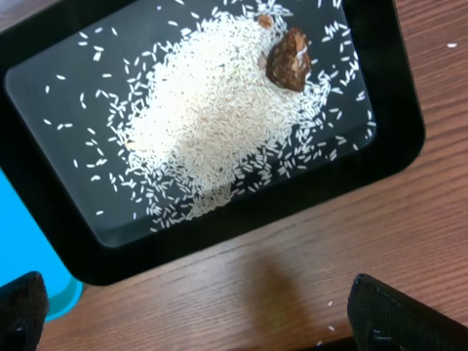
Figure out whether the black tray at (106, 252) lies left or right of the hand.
left
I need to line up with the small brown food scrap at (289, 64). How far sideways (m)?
right by 0.058 metres
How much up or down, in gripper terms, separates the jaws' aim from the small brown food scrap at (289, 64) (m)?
up by 0.051 metres
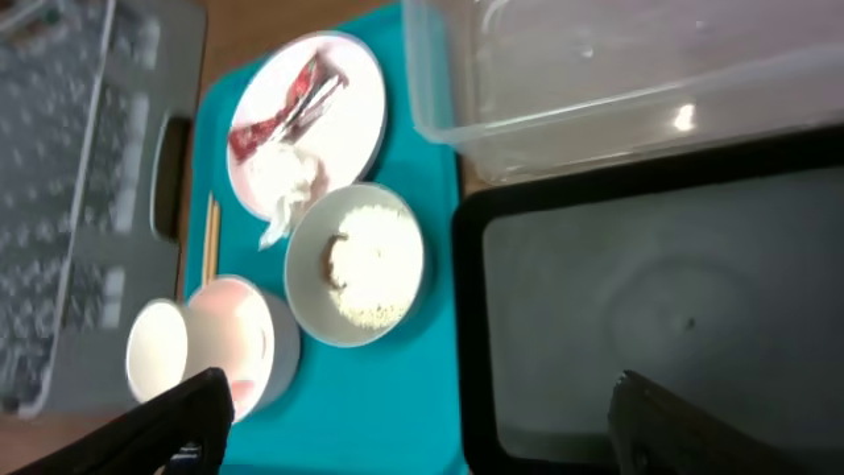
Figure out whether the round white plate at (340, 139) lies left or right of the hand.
left
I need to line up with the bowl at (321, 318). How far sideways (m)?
left by 0.076 metres
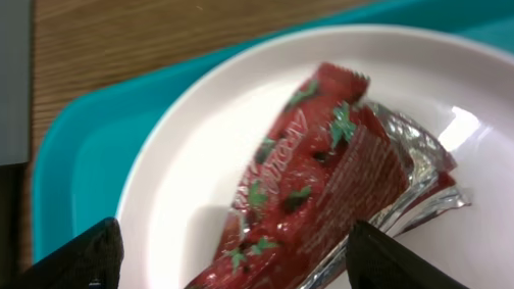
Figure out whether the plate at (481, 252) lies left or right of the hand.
right
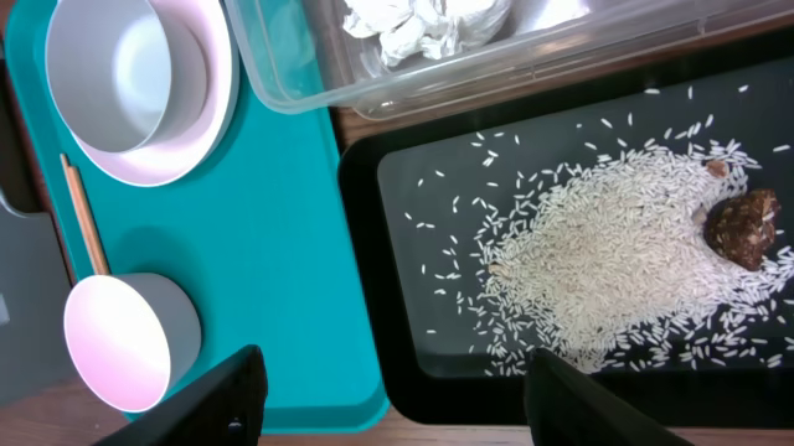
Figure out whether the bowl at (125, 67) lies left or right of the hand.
left
